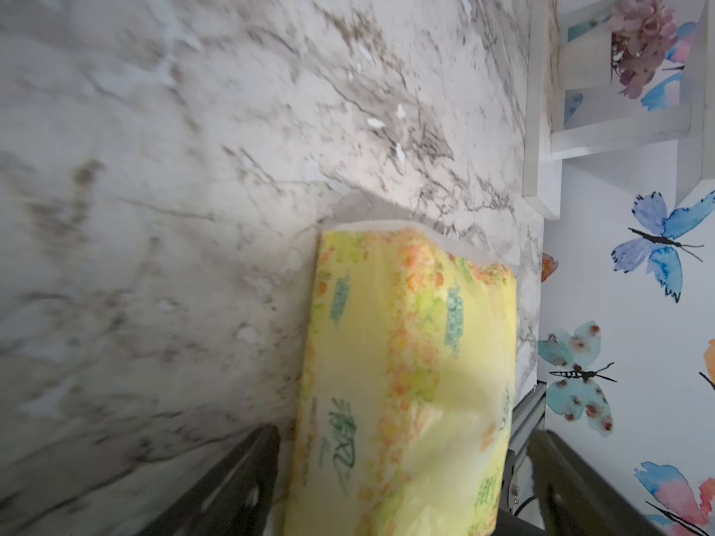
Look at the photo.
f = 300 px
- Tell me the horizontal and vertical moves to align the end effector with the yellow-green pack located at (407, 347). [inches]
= right by 0.0, then up by 1.3
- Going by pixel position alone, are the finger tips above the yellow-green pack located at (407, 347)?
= no
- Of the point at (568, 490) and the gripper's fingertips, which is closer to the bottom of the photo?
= the point at (568, 490)
